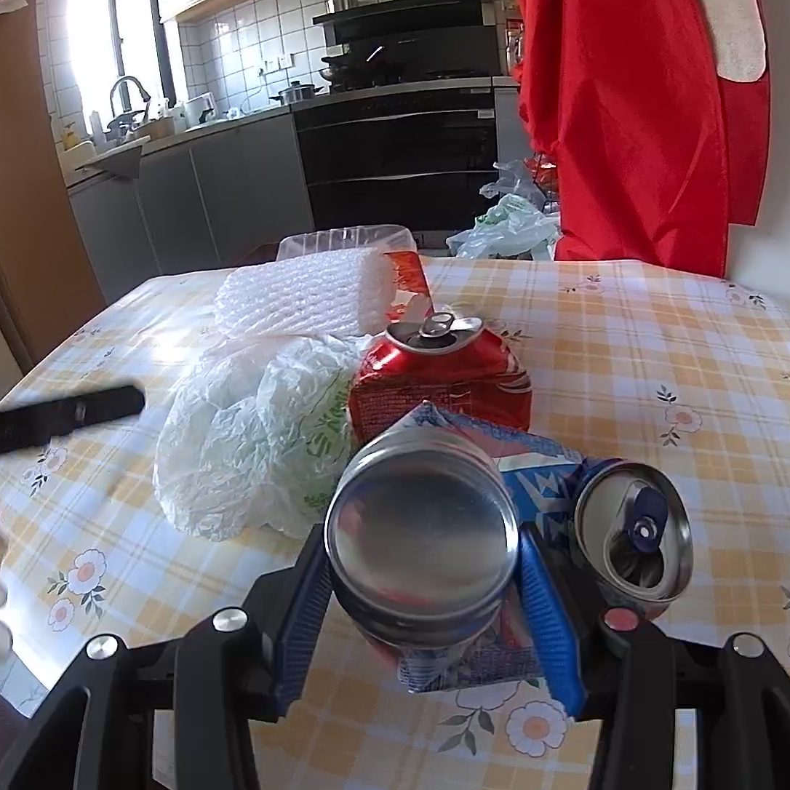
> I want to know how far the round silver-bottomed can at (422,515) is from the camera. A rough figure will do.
11 centimetres
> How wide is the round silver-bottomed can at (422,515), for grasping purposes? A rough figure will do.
5 centimetres
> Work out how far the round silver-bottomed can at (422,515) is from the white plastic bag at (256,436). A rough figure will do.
16 centimetres
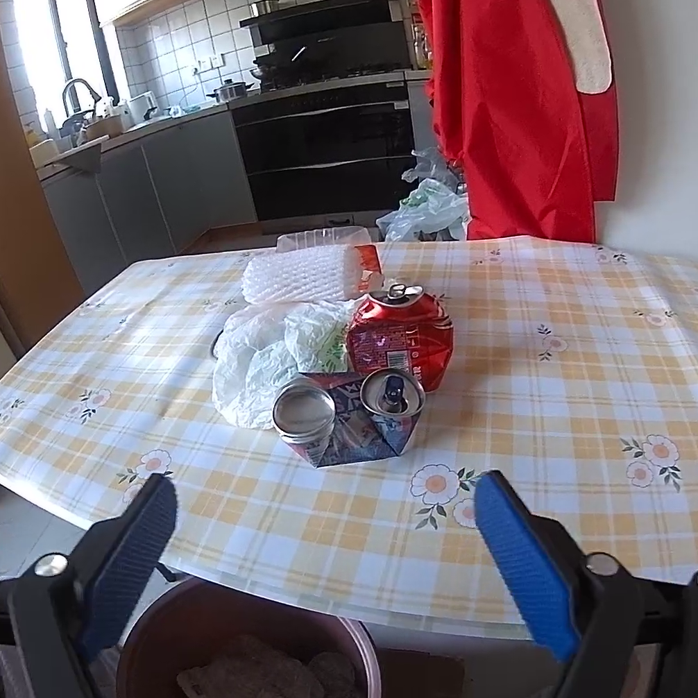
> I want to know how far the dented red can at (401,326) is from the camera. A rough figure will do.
38 centimetres
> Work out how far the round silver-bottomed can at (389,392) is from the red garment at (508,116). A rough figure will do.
46 centimetres
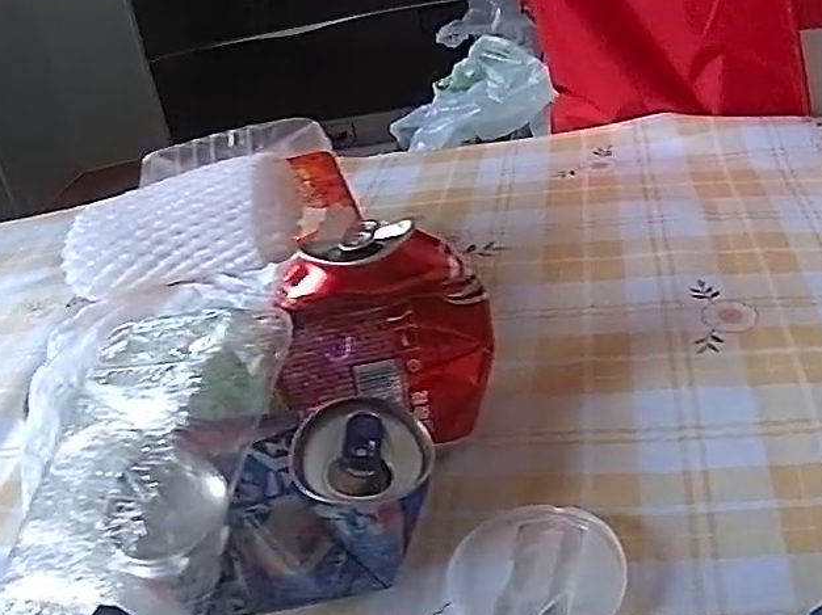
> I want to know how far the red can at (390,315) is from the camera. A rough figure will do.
34 centimetres
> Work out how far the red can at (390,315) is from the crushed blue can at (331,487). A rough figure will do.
8 centimetres
